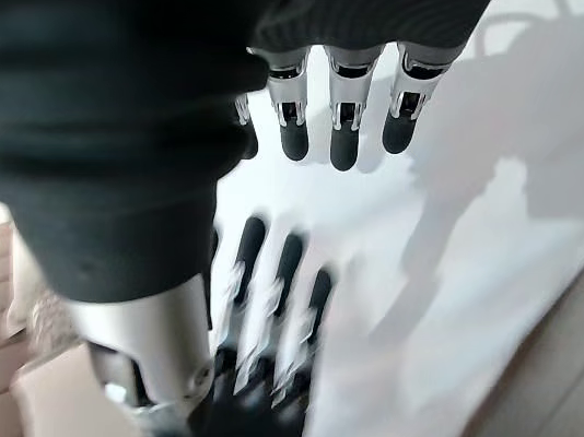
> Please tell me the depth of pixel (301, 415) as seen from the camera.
17.1 cm
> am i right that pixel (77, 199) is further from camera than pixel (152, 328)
no
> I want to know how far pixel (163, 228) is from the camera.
6.4 cm
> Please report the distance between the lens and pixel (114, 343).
7.5 cm
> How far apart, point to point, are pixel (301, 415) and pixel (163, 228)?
14.9 cm
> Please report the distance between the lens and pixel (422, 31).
8.3 cm
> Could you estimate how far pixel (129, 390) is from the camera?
8.2 cm
